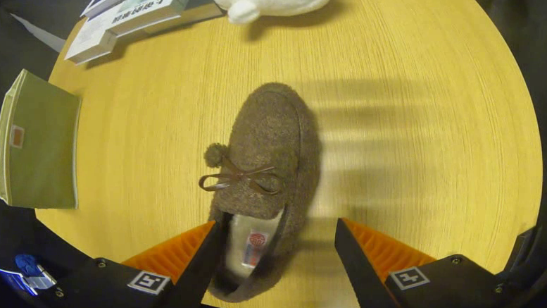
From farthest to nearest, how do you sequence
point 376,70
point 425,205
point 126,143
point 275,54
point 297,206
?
point 126,143 > point 275,54 > point 376,70 > point 425,205 > point 297,206

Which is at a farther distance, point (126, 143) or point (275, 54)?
point (126, 143)

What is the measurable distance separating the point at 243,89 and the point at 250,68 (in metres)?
0.034

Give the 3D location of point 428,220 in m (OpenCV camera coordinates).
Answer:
(0.168, 0.089, 0.202)

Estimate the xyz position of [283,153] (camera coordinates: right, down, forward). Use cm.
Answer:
(0.8, -0.1, 17.6)

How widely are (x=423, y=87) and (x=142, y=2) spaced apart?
0.447 metres

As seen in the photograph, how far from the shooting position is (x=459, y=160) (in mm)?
200

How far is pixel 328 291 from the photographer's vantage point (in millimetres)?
220

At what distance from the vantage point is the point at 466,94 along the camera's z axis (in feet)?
0.666

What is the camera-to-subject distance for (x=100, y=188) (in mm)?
314

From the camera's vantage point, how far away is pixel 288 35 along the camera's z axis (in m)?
0.263

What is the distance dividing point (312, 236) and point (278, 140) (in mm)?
130

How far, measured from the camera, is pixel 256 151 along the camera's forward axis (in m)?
0.180

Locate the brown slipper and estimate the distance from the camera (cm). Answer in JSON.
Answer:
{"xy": [263, 167], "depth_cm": 17.4}

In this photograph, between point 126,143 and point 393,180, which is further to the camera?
point 126,143

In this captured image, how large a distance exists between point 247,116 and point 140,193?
0.733ft

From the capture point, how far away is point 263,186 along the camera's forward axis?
0.567 feet

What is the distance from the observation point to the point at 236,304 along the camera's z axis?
0.244 metres
